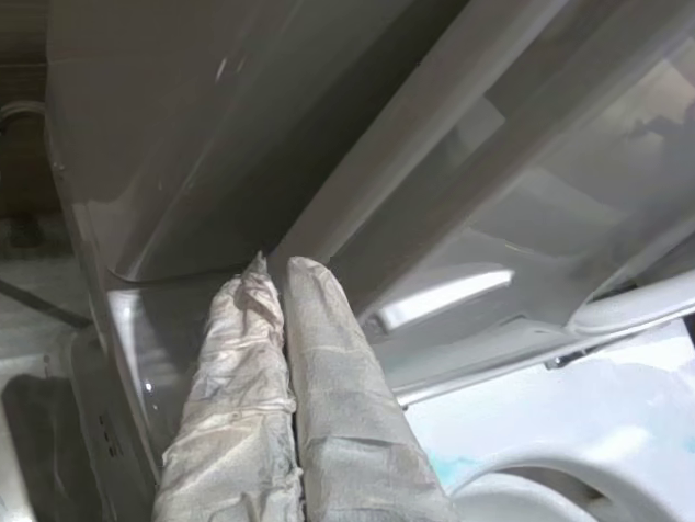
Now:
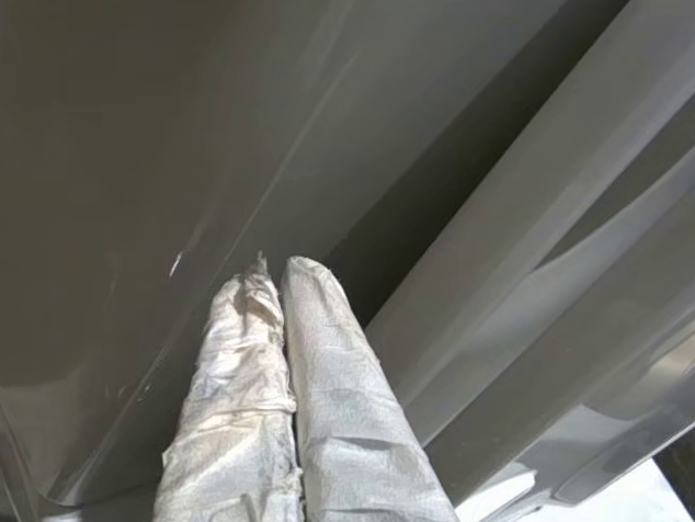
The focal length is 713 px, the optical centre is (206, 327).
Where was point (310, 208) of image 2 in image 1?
[349, 10]
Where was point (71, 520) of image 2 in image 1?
[132, 293]
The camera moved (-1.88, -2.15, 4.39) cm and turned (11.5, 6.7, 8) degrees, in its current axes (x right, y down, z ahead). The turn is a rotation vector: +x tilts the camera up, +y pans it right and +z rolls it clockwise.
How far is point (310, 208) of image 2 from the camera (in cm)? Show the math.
Match in image 1: (349, 10)
Lens distortion: small
With the camera's turn undone = (349, 10) rotated by (-11.5, -6.7, -8) degrees = (225, 162)
Parallax in x = 225 - 310 = -85 px
Pixels from centre = 225 - 206 = 19 px
Depth = (focal length * move right - pixels from centre * move ahead) / parallax = (713 * (-1.88) - 19 * 4.39) / (-85) = (-1340.44 - 83.41) / (-85) = -1423.85 / (-85) = 16.8 cm
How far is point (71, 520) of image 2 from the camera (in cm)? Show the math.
Match in image 1: (132, 293)
Lens distortion: small
With the camera's turn undone = (132, 293) rotated by (-11.5, -6.7, -8) degrees = (51, 454)
Parallax in y = 454 - 520 = -66 px
Pixels from centre = 454 - 327 = 127 px
Depth = (focal length * move down - pixels from centre * move ahead) / parallax = (713 * (-2.15) - 127 * 4.39) / (-66) = (-1532.95 - 557.53) / (-66) = -2090.48 / (-66) = 31.7 cm
